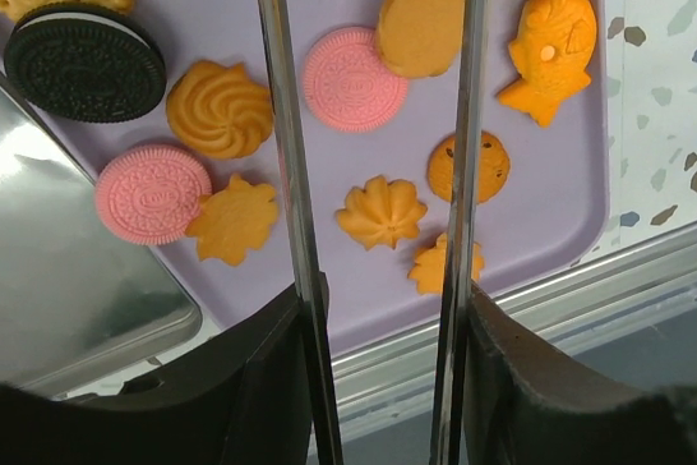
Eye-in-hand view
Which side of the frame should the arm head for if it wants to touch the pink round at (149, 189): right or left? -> left
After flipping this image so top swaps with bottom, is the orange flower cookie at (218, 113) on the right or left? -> left
